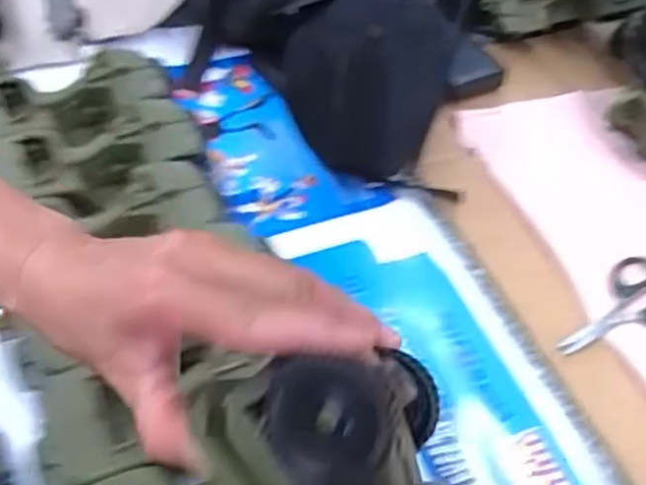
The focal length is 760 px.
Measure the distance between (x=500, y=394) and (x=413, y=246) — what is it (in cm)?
15.3

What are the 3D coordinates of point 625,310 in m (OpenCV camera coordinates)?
(0.241, 0.054, 0.607)

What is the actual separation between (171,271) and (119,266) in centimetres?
2.3

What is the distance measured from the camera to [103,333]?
283 mm

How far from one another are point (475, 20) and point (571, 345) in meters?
0.425

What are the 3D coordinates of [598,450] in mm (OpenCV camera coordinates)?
(195, 147, 540)

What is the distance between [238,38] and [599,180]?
39.0 cm

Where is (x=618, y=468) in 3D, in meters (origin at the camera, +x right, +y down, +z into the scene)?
(0.205, 0.157, 0.530)

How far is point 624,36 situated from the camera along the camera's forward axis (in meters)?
0.791

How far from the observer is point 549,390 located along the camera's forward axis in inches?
22.48

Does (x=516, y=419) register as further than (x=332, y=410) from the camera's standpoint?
Yes

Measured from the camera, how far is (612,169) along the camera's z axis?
2.362 ft

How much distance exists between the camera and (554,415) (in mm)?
556

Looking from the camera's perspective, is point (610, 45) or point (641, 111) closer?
point (641, 111)

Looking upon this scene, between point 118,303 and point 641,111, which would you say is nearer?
point 118,303

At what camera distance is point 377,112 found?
0.664 metres

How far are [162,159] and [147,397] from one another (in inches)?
14.14

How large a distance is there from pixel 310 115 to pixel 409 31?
12.8 centimetres

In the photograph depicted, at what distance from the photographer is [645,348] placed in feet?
1.927

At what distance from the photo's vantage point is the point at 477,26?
0.853 meters

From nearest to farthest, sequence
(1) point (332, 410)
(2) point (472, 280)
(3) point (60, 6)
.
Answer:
(1) point (332, 410) → (2) point (472, 280) → (3) point (60, 6)

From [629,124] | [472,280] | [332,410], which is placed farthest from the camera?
[629,124]

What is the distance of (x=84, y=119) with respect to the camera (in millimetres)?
665
